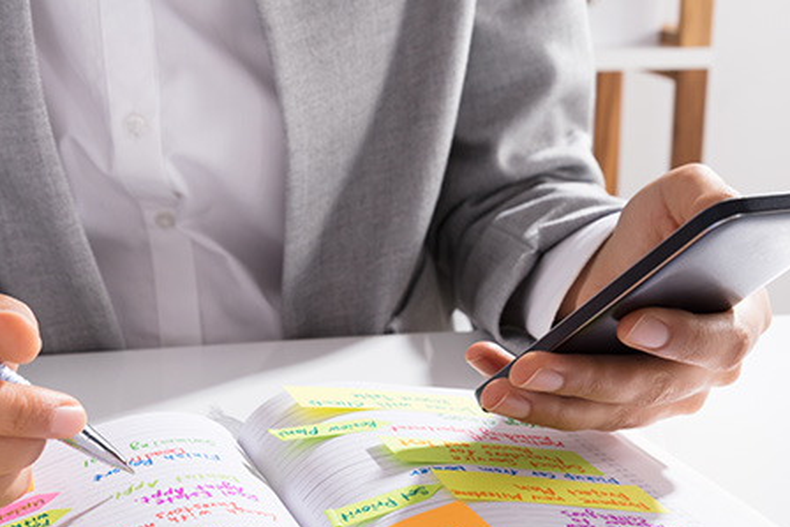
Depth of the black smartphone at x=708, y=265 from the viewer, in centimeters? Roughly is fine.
38 centimeters
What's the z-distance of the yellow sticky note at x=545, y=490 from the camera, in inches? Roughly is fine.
15 inches
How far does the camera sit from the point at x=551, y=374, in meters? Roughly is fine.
0.42 meters
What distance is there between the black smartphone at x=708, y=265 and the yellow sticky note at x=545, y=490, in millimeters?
88 millimeters
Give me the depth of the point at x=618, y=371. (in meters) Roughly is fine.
0.43 meters
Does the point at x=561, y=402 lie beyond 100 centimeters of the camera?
no
